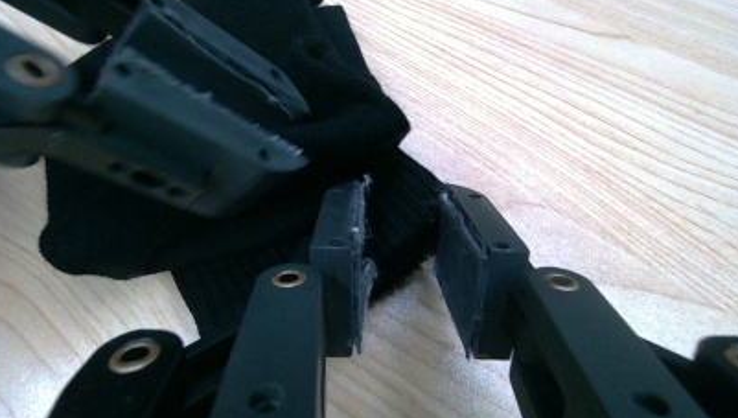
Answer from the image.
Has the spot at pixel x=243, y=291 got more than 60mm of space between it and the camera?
Yes.

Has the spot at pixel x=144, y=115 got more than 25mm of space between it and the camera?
Yes.

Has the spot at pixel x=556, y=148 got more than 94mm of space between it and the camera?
Yes.

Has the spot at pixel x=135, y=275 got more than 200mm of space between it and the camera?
No.

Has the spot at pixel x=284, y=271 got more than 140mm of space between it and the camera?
No.

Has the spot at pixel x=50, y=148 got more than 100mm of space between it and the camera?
No.

